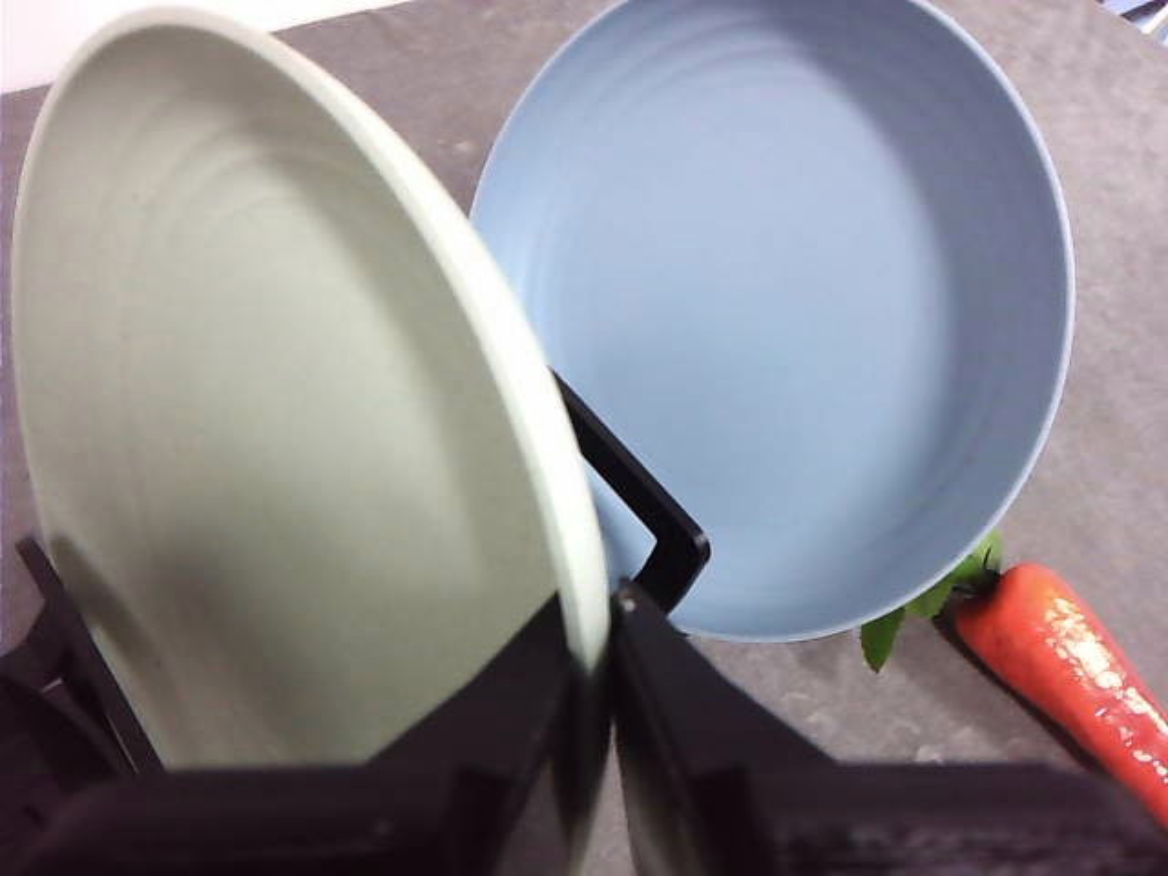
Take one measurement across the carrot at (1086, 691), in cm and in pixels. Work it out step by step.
Real span ≈ 3.3 cm
Endpoints: (1057, 720), (1123, 655)
Span in the image = √((1123 - 1057)² + (720 - 655)²) = 93 px
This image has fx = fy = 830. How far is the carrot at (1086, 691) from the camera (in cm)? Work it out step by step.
Depth = focal length × real span / span in the image = 830 × 3.3 / 93 = 29.5 cm
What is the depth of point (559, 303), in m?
0.311
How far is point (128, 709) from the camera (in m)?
0.211
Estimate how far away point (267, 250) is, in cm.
15.7
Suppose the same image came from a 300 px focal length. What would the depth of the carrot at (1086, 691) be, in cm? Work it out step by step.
Depth = focal length × real span / span in the image = 300 × 3.3 / 93 = 10.6 cm
